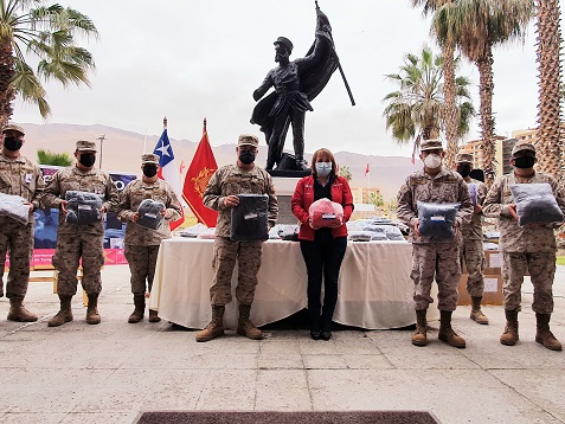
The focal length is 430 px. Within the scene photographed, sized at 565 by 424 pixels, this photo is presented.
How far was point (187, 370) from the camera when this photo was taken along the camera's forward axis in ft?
10.2

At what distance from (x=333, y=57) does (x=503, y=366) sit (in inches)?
169

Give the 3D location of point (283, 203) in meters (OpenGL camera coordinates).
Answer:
(0.02, 0.12, -5.63)

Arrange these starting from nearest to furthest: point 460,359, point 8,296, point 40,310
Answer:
1. point 460,359
2. point 8,296
3. point 40,310

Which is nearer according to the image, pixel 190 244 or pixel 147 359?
pixel 147 359

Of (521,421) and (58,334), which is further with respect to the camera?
(58,334)

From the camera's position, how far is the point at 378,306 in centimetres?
438

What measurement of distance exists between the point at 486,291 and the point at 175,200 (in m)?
4.48

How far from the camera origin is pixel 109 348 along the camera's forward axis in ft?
12.2

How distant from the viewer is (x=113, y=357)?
346cm

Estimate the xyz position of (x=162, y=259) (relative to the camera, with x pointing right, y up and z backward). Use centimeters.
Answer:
(-123, -50, -453)

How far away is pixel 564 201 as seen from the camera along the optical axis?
12.3 ft

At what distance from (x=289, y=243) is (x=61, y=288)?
2515mm

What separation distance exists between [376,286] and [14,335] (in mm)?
3506

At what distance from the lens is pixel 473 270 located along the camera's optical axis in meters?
5.03

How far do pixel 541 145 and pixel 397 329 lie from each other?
428 inches

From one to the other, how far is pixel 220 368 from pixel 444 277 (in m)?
2.08

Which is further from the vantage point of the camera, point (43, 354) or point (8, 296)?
point (8, 296)

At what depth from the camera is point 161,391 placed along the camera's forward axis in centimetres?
268

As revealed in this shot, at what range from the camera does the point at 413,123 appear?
2291cm

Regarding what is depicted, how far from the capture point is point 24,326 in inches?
182

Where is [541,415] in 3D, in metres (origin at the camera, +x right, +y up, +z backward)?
(1.43, -1.12, -2.29)

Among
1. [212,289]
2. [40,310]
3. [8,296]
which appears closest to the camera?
[212,289]
